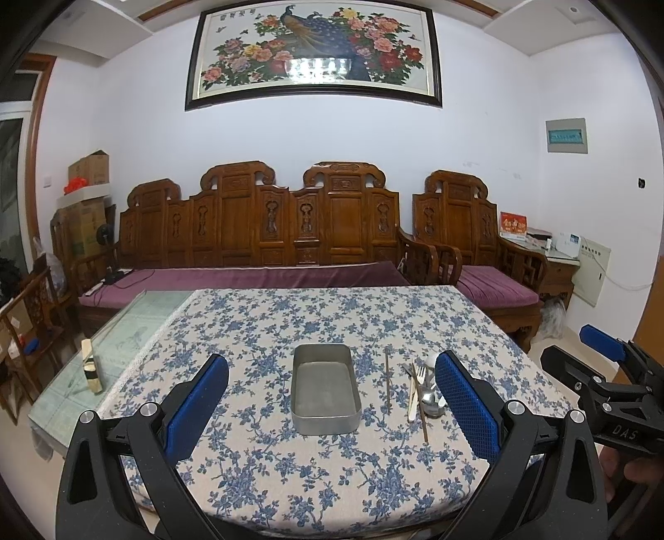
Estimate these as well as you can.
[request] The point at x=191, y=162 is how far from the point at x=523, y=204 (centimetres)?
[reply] around 254 cm
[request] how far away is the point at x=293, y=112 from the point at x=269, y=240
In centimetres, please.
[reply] around 87 cm
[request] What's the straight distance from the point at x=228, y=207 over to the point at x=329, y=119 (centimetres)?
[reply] around 88 cm
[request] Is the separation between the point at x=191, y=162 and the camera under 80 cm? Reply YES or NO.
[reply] NO
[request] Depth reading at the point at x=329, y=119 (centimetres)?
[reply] around 141 cm
